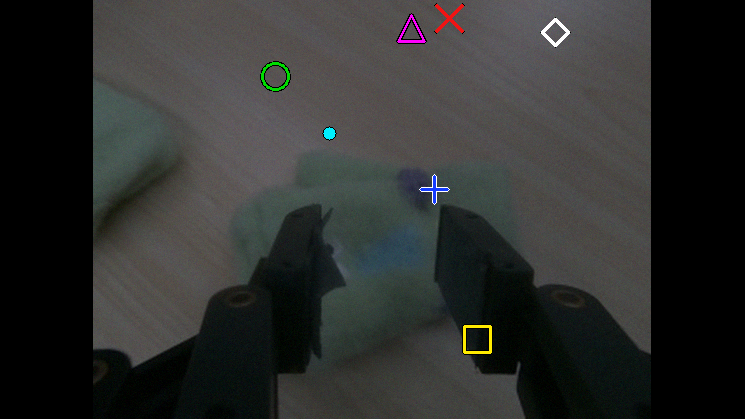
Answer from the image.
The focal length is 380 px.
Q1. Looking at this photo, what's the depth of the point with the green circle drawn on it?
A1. 7.5 inches

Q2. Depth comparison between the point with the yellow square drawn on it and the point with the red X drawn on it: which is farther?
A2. The point with the red X drawn on it

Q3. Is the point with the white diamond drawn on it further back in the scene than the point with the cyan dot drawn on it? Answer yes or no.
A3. Yes

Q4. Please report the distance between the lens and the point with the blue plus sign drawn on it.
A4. 6.2 inches

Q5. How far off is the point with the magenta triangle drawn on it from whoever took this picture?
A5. 8.0 inches

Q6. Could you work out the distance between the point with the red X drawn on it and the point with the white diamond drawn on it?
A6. 2.2 inches

